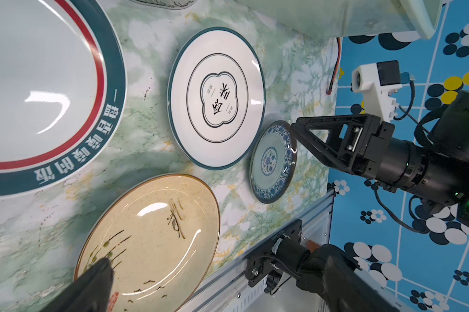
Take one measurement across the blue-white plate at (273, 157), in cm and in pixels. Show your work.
Physical size ~ 15.5 cm
Edges: (262, 202), (284, 121)
Size in pixels = sqrt((284 - 262)**2 + (202 - 121)**2) = 84 px
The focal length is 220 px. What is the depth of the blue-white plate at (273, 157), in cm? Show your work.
Distance = focal length * physical size / size in pixels = 220 * 15.5 / 84 = 40.6 cm
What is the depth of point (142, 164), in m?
0.260
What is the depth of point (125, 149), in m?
0.244
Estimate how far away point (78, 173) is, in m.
0.215
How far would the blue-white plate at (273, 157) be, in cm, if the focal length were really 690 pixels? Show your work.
Distance = focal length * physical size / size in pixels = 690 * 15.5 / 84 = 127.3 cm
